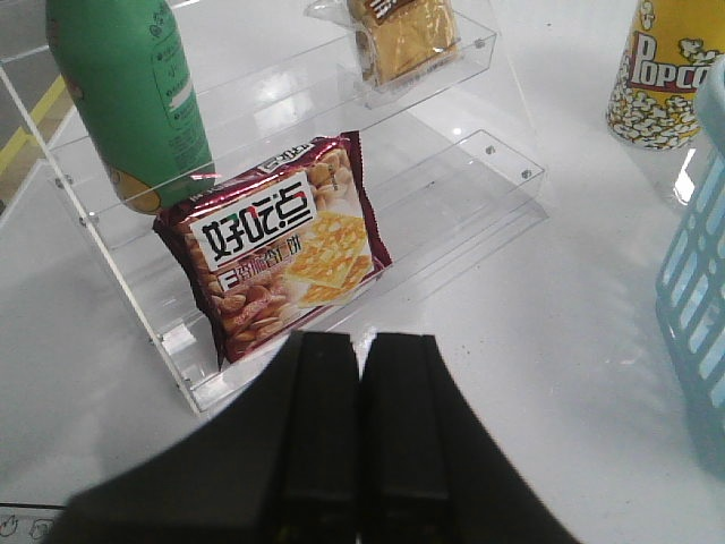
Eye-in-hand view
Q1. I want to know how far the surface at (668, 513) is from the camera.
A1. Roughly 13.1 in.

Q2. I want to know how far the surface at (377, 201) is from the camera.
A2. Roughly 20.3 in.

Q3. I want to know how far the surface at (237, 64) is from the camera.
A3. Roughly 26.7 in.

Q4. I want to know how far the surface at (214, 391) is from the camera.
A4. Roughly 15.1 in.

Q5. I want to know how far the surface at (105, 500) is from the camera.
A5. Roughly 2.4 in.

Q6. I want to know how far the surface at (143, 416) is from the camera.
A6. Roughly 14.9 in.

